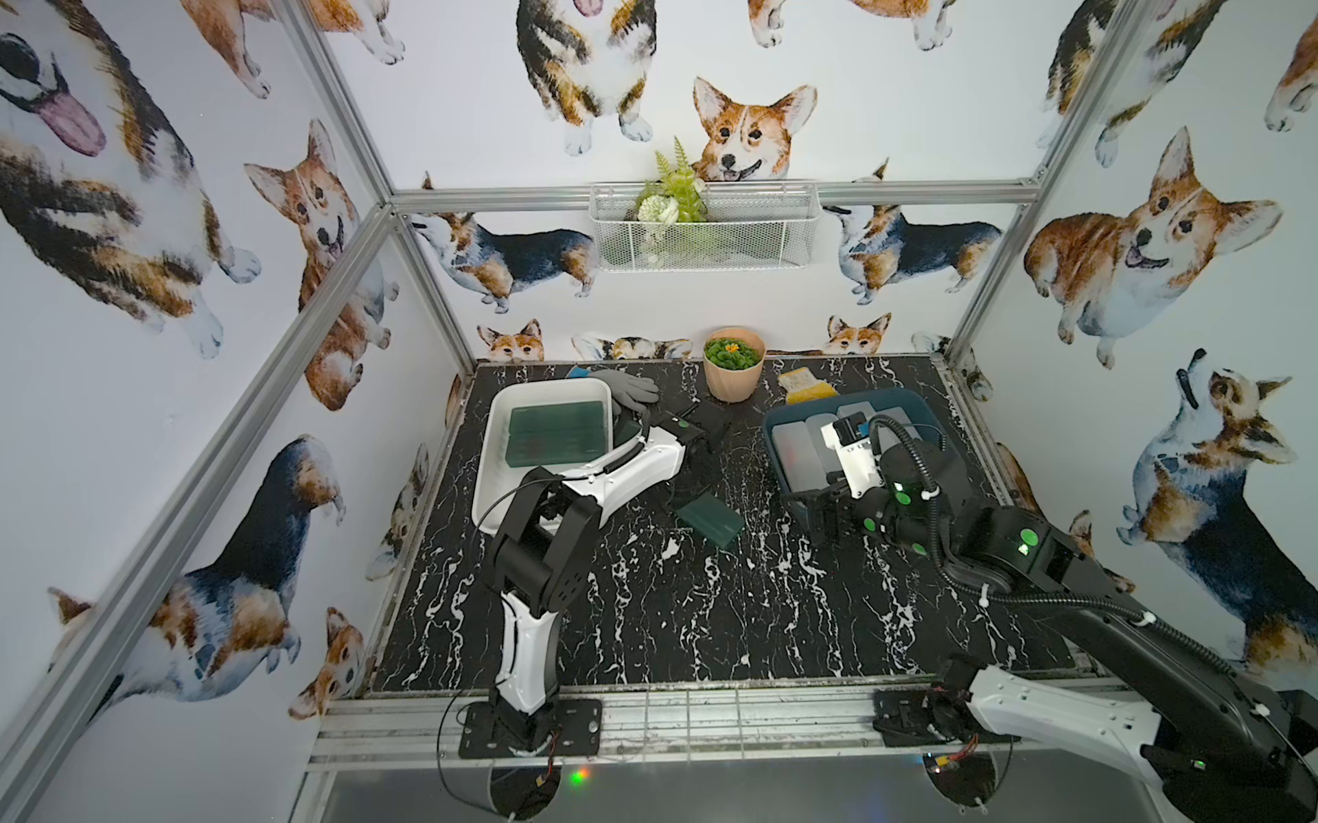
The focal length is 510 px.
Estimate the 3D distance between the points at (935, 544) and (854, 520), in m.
0.12
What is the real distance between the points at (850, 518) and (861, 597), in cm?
37.0
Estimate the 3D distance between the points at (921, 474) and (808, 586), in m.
0.50
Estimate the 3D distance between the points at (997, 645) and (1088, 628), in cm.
46.7
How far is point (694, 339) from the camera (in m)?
1.24
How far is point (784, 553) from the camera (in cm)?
93.1
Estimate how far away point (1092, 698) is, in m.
0.54
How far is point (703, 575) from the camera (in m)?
0.90
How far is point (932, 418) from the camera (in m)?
1.03
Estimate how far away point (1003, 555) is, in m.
0.45
